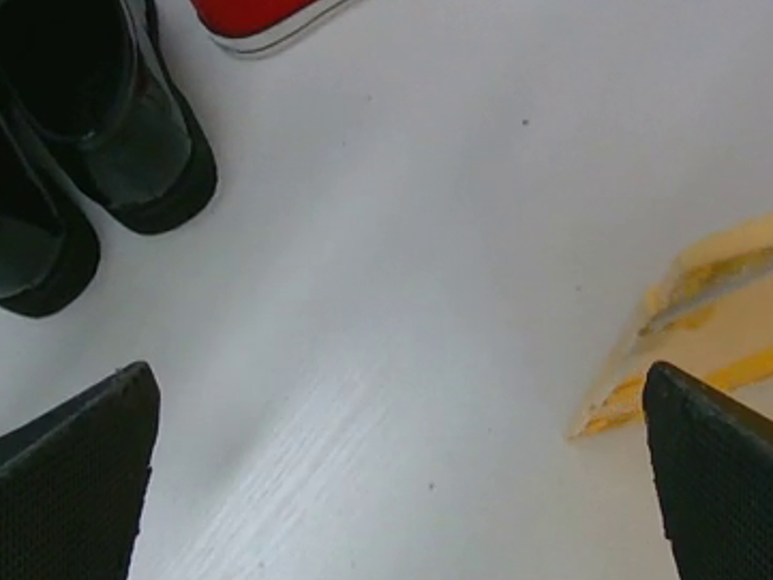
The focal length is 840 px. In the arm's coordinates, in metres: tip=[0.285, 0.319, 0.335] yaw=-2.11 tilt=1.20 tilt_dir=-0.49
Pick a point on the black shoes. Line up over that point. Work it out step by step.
Black shoes: at (28, 84)
Where the gripper would land: (481, 499)
Offset right in the picture ≈ -0.243 m
Offset up in the picture ≈ 0.225 m
Picture right, in the arm's axes = (cos(yaw), sin(yaw)) = (cos(-2.11), sin(-2.11)) = (-0.513, -0.858)
Picture up, in the arm's axes = (-sin(yaw), cos(yaw)) = (0.858, -0.513)
Move = offset right · picture right + offset up · picture up = -0.243 · (-0.513, -0.858) + 0.225 · (0.858, -0.513) = (0.318, 0.093) m
Target = tip + move = (0.285, 0.319) + (0.318, 0.093) = (0.603, 0.412) m
Length of the move = √(0.318² + 0.093²) = 0.331 m
Lined up already (within 0.02 m)? 0.331 ≥ 0.02, so no
